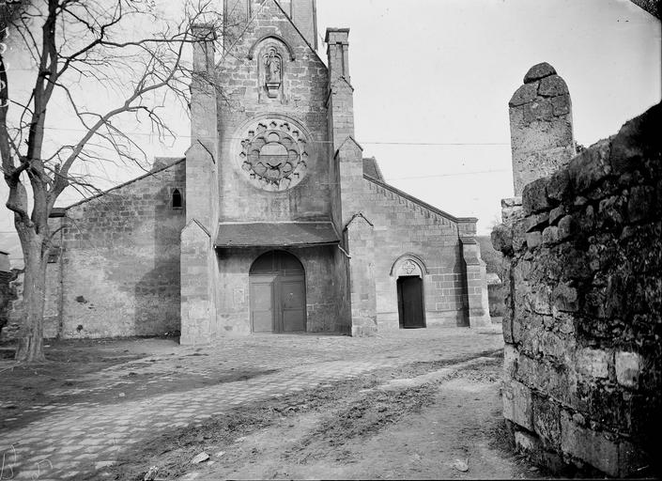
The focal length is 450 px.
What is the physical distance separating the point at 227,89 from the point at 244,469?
18.4 metres

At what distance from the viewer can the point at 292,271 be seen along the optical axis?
19.6 meters

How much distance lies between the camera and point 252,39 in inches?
813

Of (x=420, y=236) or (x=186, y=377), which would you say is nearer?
(x=186, y=377)

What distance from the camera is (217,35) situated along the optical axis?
54.6ft

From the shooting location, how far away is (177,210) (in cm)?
1894

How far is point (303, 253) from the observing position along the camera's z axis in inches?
765

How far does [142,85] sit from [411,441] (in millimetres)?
13368

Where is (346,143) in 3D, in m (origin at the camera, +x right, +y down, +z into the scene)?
(0.62, -4.01, 18.58)

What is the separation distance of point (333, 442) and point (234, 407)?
2.42 m

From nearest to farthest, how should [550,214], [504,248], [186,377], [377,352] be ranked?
[550,214]
[504,248]
[186,377]
[377,352]

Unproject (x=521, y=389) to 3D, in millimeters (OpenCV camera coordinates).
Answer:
(1760, 1375, 4160)

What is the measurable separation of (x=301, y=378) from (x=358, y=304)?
7.97m

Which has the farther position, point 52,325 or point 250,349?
point 52,325

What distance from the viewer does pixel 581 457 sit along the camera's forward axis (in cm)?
318

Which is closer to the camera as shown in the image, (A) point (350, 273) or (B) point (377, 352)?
(B) point (377, 352)

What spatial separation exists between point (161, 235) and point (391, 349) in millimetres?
11011

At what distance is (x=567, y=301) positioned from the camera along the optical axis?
3.47 m

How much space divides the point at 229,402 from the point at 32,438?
263 cm

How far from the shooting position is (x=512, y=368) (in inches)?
174

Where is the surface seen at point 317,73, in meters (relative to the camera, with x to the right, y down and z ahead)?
(-0.61, -7.74, 20.92)

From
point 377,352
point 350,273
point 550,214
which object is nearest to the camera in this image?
point 550,214

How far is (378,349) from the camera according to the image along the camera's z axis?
13117 millimetres
